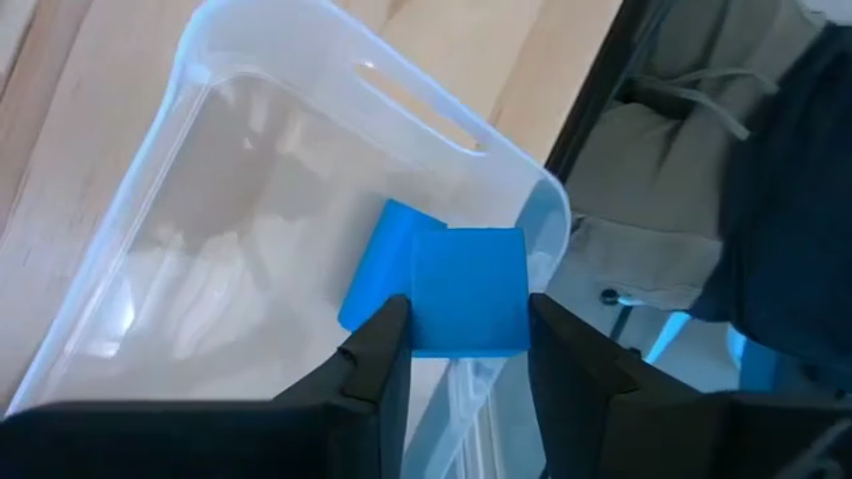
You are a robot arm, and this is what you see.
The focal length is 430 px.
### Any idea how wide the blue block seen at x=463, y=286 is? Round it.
1 inch

